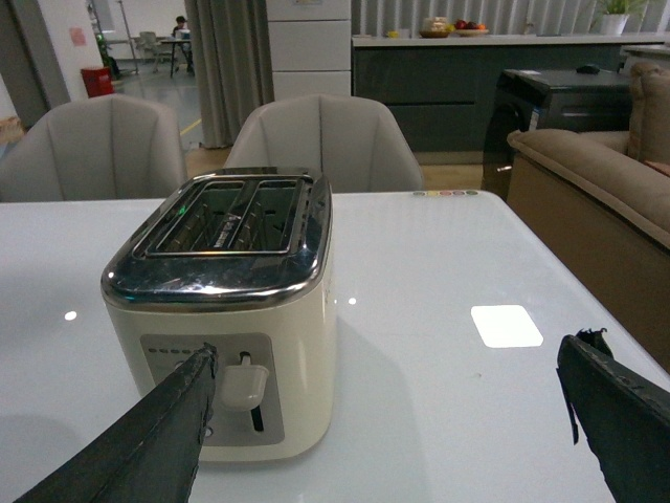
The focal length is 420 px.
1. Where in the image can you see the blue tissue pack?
not found
2. Depth estimate for the toaster at pixel (225, 315), please. No need to be exact. Spell it out.
twenty-six centimetres
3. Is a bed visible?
no
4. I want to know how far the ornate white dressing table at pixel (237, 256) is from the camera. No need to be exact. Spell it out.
not in view
